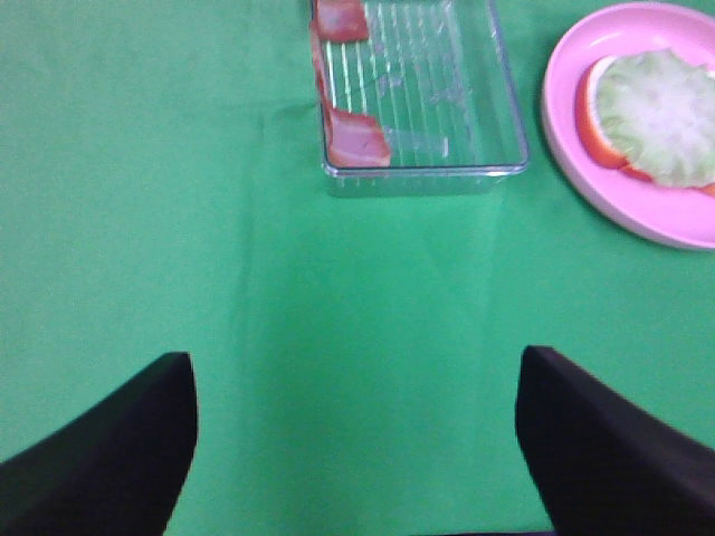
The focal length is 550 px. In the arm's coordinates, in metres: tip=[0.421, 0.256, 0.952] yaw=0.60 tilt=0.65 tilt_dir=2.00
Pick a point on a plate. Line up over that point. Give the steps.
Plate: at (671, 217)
Where the gripper would land: (296, 395)
Error right in the picture ≈ 0.267 m
Error up in the picture ≈ 0.130 m
Picture right, in the arm's axes = (cos(yaw), sin(yaw)) = (cos(0.60), sin(0.60)) = (0.825, 0.565)
Picture up, in the arm's axes = (-sin(yaw), cos(yaw)) = (-0.565, 0.825)
Move = error right × picture right + error up × picture up = 0.267 × (0.825, 0.565) + 0.130 × (-0.565, 0.825) = (0.147, 0.258) m
Goal = tip + move = (0.421, 0.256) + (0.147, 0.258) = (0.568, 0.514) m
Distance to move = √(0.147² + 0.258²) = 0.297 m
Lined up before moving (within 0.02 m)? 0.297 ≥ 0.02, so no
